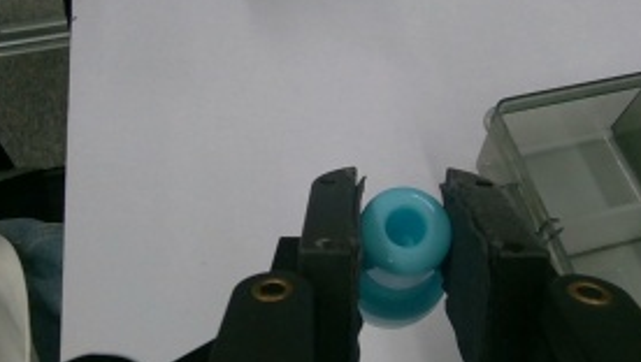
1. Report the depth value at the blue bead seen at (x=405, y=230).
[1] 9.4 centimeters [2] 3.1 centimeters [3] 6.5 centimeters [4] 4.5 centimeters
1
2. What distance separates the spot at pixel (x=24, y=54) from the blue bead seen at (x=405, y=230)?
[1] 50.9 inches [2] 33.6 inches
1
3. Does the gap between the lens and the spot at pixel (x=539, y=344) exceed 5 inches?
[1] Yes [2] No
2
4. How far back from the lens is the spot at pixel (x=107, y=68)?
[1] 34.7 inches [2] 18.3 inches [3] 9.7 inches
3
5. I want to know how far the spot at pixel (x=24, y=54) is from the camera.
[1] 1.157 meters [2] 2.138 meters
1
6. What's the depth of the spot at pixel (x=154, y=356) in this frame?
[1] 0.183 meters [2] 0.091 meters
1
